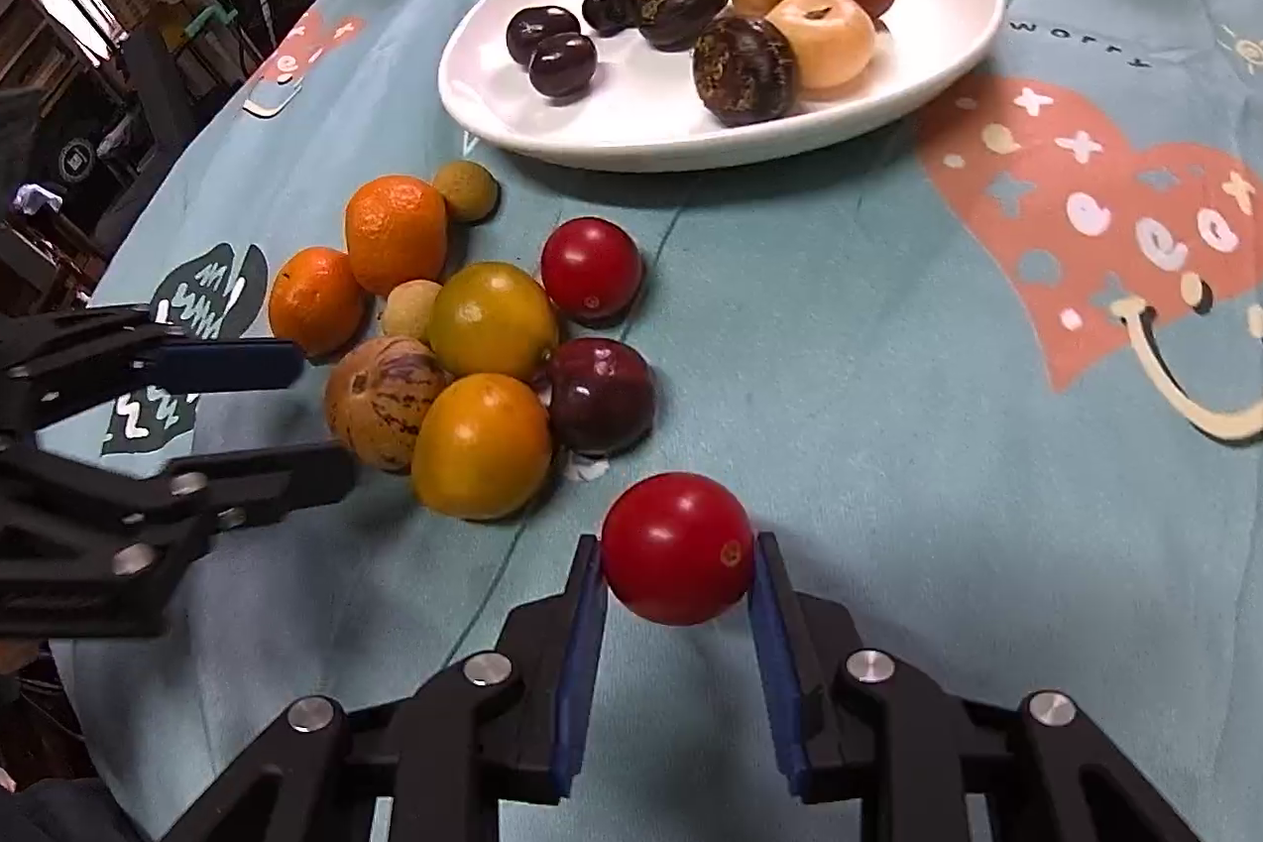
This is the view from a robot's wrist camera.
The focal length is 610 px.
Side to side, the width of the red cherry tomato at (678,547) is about 28 millimeters.
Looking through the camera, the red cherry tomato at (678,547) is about 103 millimeters away.
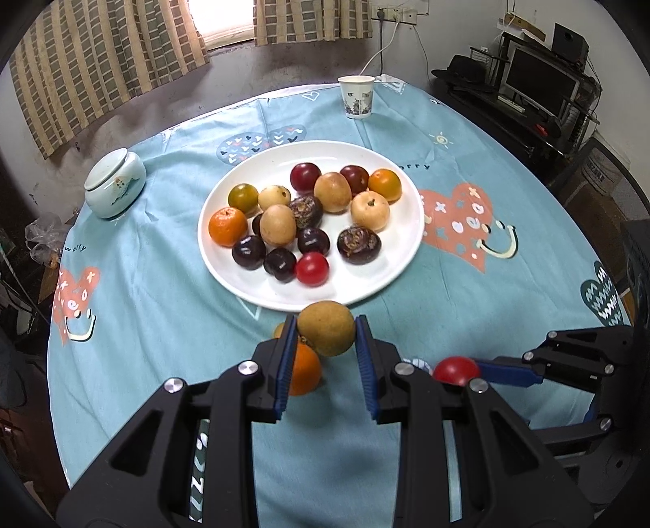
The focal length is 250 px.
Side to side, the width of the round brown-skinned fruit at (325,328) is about 25 millimeters.
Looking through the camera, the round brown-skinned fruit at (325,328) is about 108 millimeters away.
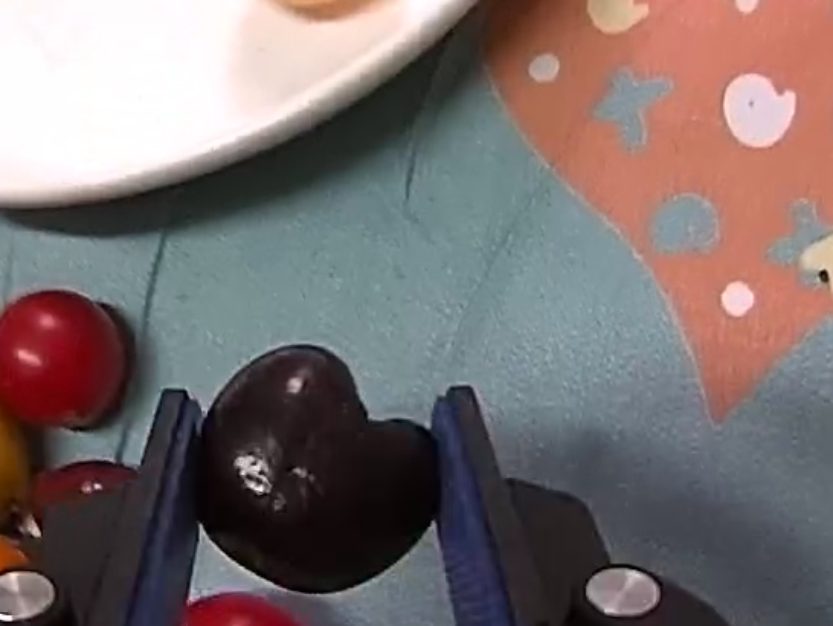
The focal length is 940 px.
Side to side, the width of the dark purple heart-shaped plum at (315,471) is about 32 millimeters.
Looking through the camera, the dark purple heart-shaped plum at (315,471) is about 111 millimeters away.
